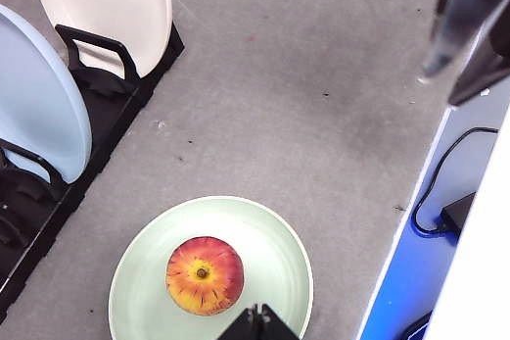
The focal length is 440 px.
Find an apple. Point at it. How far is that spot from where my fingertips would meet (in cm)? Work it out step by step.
Where the fingertips would meet: pixel (257, 320), depth ≈ 13.3 cm
Apple: pixel (204, 270), depth ≈ 40.7 cm
Ahead = object depth - fingertip depth = 40.7 - 13.3 = 27.4 cm
Right of the fingertips ≈ -4.9 cm
Down from the fingertips ≈ 1.0 cm
Straight-line distance = √(ahead² + right² + down²) = √(27.4² + (-4.9)² + 1.0²) = 27.9 cm
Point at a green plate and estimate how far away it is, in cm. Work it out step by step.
Position in the image: (160, 339)
Edges: (109, 319), (303, 247)
Apparent span = √((303 - 109)² + (319 - 247)²) = 207 px
Actual span ≈ 20.1 cm
Distance = focal length · actual span / apparent span = 440 · 20.1 / 207 = 42.7 cm
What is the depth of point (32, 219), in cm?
50.7
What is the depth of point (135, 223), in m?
0.499
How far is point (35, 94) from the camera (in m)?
0.472
